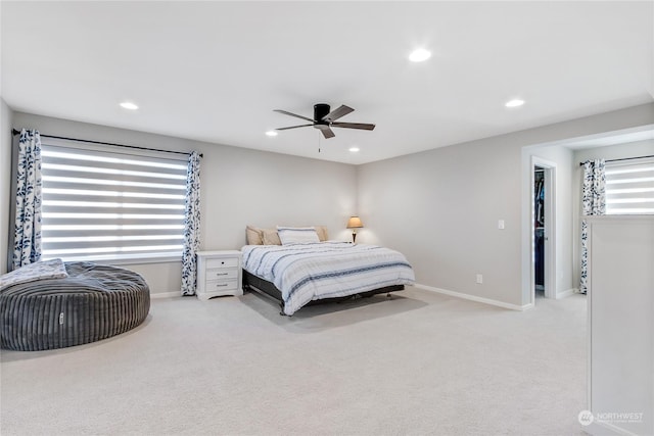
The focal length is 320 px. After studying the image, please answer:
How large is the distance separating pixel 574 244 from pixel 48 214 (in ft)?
25.5

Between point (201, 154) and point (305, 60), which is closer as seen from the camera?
point (305, 60)

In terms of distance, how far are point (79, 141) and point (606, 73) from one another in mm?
5716

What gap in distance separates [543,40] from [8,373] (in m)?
4.50

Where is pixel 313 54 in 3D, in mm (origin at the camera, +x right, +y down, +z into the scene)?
(-103, -1216, 2367)

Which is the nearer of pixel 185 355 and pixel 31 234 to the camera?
pixel 185 355

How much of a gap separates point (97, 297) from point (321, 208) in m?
4.21

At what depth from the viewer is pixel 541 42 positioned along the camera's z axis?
2172 mm

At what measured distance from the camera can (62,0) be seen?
1.83 m

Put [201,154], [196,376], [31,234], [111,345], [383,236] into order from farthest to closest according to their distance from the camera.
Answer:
1. [383,236]
2. [201,154]
3. [31,234]
4. [111,345]
5. [196,376]

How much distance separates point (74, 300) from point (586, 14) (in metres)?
4.39

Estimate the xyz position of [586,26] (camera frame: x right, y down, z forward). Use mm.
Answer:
(1622, -1203, 1993)

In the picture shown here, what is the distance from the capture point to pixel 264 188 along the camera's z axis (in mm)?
5758

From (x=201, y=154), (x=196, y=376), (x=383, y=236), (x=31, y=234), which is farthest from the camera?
(x=383, y=236)

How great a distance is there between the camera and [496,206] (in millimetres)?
4570

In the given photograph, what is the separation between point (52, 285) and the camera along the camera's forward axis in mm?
2891

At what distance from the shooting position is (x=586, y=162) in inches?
203

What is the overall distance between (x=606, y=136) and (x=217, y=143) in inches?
207

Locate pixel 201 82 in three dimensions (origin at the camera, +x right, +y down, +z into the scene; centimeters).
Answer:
(-113, -123, 288)

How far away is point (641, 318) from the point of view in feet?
5.48

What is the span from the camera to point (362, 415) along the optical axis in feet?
6.35

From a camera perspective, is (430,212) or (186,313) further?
(430,212)

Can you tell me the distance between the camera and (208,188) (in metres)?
5.16
